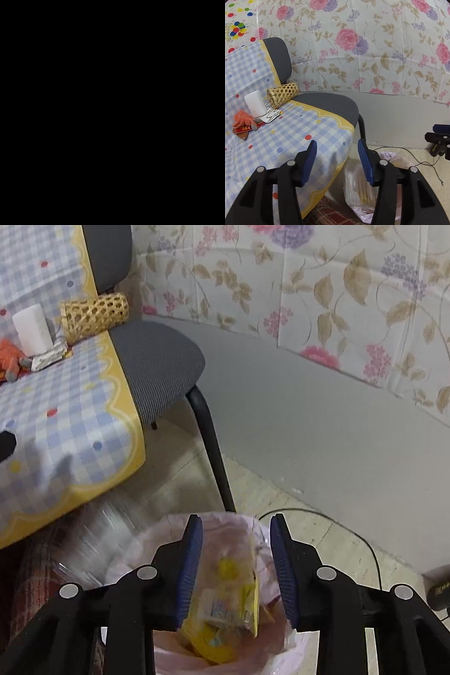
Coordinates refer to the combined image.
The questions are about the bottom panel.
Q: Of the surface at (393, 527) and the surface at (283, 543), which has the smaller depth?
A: surface at (283, 543)
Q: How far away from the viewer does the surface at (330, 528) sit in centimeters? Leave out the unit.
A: 64.6
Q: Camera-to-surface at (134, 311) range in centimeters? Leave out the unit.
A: 70.2
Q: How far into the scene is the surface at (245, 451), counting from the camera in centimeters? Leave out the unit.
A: 75.0
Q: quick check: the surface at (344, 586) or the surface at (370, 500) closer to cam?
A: surface at (344, 586)
